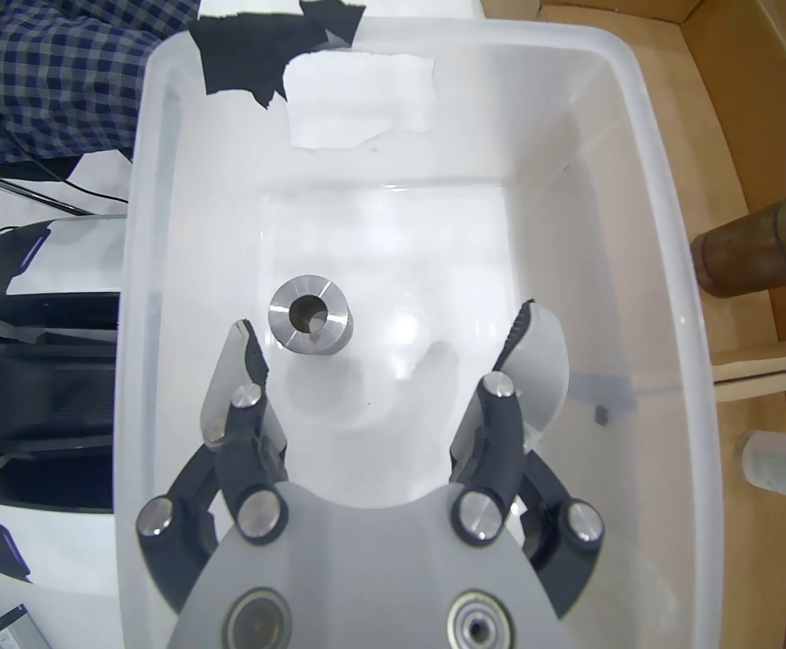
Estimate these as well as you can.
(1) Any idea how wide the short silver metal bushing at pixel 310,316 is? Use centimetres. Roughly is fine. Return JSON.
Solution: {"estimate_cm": 4}
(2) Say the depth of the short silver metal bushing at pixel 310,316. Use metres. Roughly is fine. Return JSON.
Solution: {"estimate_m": 0.15}
